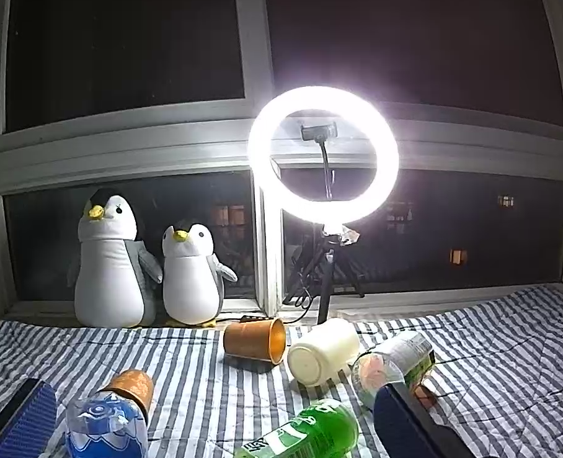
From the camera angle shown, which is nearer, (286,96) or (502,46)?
(286,96)

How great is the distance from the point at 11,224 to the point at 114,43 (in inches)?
21.27

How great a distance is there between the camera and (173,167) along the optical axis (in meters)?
0.784

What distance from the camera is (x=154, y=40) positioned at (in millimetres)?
763

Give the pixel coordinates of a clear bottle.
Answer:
(394, 366)

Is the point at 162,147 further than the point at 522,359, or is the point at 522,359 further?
the point at 162,147

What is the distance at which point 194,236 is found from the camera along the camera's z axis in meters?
0.742

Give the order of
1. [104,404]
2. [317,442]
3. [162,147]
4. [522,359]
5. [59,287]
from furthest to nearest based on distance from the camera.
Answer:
[59,287] > [162,147] > [522,359] > [317,442] > [104,404]

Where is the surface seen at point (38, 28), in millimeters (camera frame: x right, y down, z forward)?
(-582, -538, 733)

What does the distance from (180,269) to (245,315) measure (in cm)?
17.9

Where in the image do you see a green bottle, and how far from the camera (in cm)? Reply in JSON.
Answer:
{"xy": [294, 449], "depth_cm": 30.9}

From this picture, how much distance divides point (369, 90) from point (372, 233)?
32.9 cm

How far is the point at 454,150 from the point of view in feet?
2.679

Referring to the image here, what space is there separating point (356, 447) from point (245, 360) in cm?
27.0

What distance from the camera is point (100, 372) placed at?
536mm

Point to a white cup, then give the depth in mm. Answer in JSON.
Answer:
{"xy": [321, 352], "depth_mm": 503}

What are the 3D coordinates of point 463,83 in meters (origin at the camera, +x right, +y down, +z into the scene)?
(0.461, -0.364, 0.825)

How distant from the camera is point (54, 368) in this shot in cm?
53.1

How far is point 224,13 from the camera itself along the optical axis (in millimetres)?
765

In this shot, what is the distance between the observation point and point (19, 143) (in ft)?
2.441
